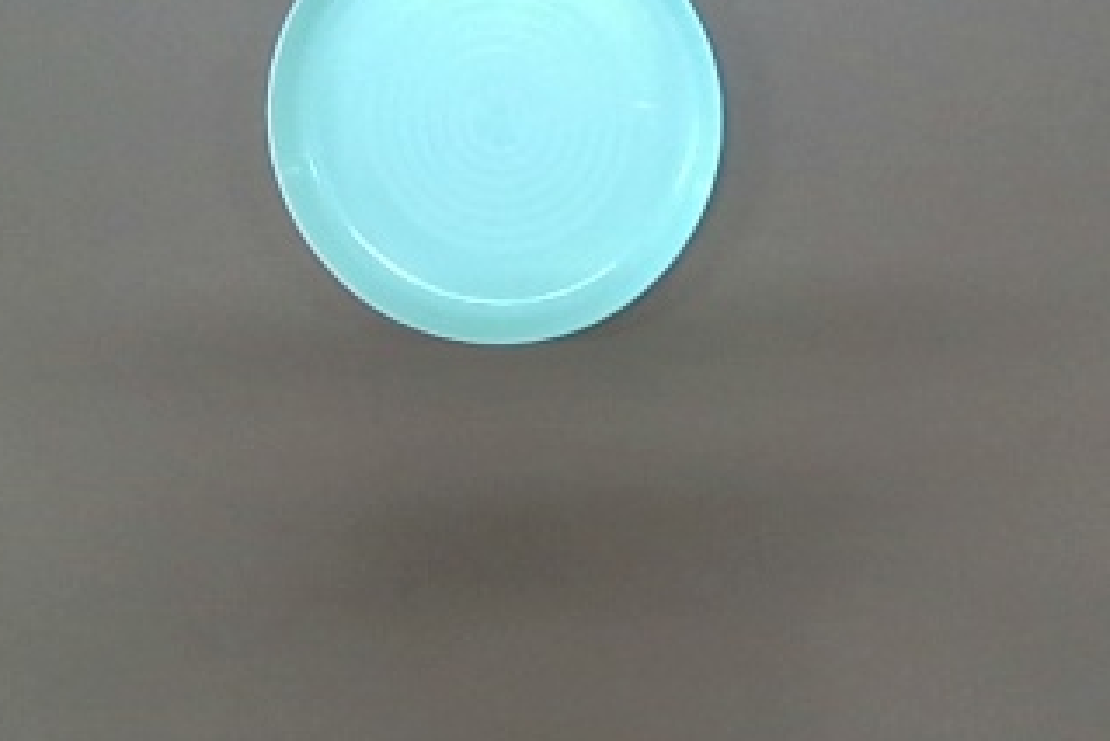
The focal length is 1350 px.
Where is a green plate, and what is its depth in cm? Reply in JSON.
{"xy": [495, 120], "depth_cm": 56.4}
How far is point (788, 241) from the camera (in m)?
0.580
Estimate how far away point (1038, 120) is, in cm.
57.0
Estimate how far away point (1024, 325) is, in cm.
59.1
